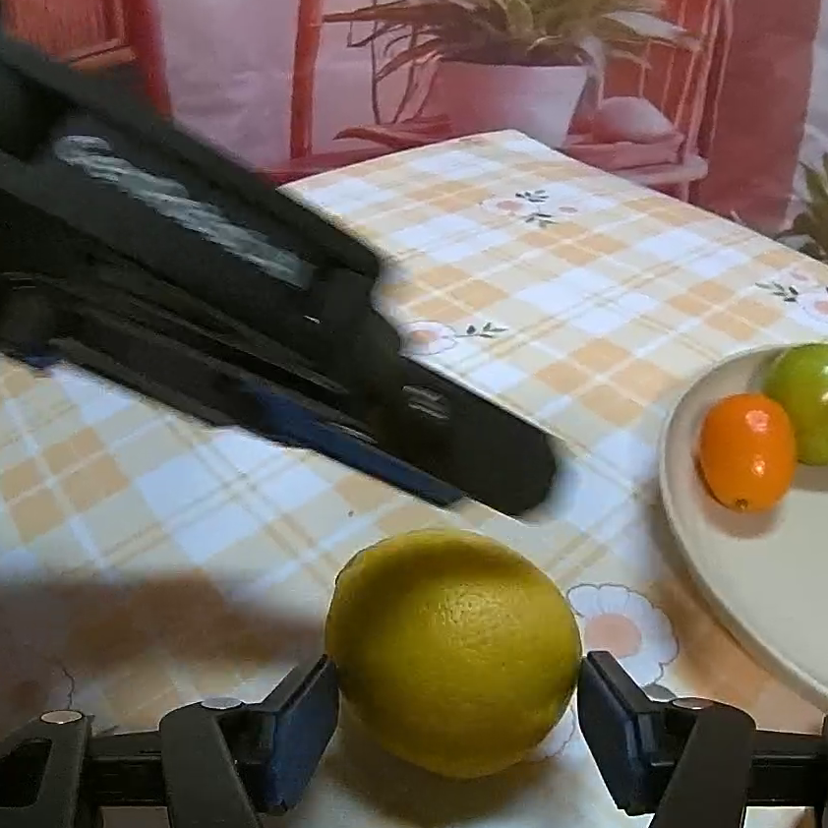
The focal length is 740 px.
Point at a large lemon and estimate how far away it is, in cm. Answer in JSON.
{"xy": [450, 639], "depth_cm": 13.1}
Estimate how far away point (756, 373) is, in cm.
27.6
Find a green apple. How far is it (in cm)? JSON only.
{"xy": [827, 391], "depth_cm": 23.5}
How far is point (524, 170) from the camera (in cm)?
51.8
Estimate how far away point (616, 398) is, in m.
0.30
